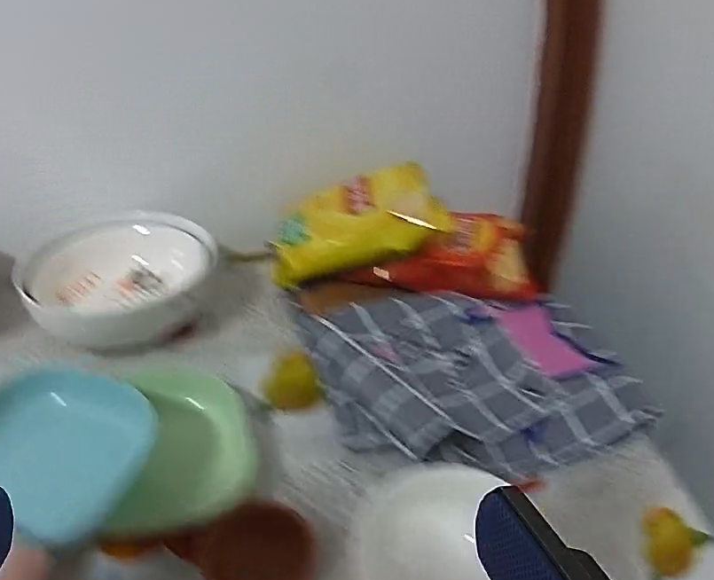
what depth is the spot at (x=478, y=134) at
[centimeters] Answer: About 67.3 centimeters.
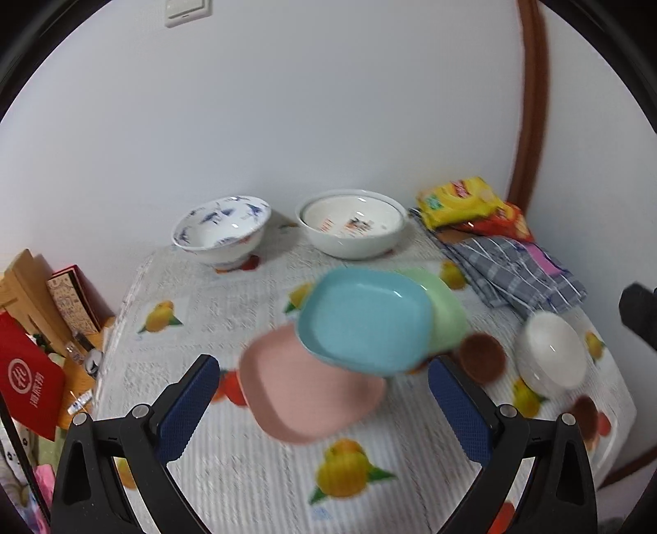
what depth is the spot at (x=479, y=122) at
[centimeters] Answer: About 43.1 centimeters.
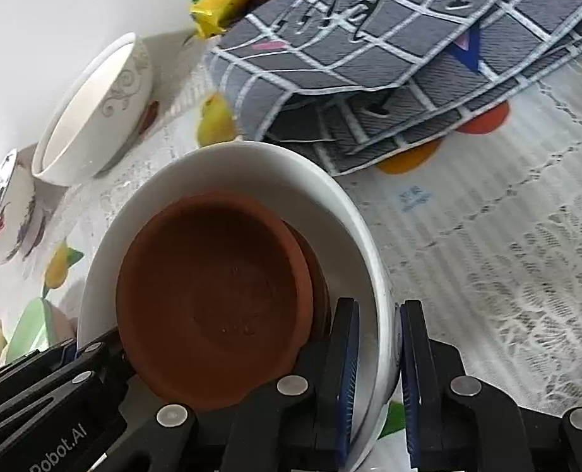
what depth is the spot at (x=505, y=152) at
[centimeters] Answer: About 17.1 centimeters.
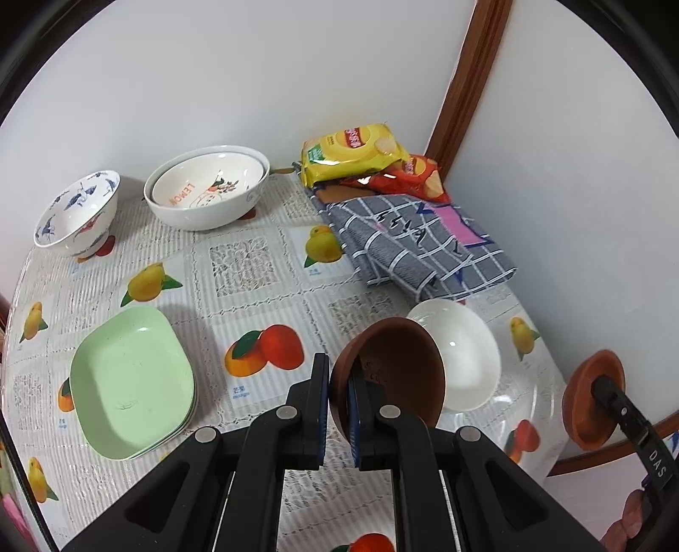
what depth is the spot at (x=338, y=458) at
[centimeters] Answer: About 21.1 centimeters.
